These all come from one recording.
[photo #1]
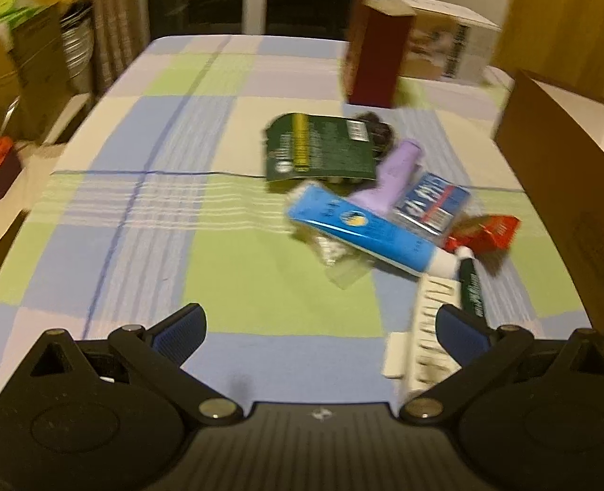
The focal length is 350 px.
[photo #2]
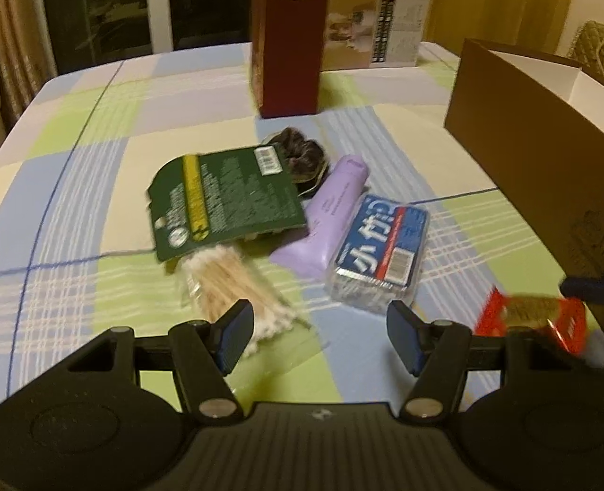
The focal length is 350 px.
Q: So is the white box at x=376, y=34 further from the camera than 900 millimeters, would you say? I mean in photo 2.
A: no
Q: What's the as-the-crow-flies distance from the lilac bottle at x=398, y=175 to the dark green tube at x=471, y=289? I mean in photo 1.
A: roughly 140 millimeters
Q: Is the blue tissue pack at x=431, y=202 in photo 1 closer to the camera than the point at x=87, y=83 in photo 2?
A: yes
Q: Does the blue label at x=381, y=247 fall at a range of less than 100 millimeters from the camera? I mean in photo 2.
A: no
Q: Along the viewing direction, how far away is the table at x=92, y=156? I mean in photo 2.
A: roughly 328 millimeters
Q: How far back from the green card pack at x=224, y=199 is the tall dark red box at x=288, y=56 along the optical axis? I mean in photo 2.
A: roughly 78 millimeters
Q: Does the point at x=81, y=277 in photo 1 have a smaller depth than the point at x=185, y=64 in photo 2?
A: yes
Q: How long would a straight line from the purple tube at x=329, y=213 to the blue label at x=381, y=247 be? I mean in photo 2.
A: roughly 54 millimeters
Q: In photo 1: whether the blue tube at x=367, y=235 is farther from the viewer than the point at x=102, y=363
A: yes
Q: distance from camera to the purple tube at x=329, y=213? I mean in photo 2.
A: roughly 262 millimeters
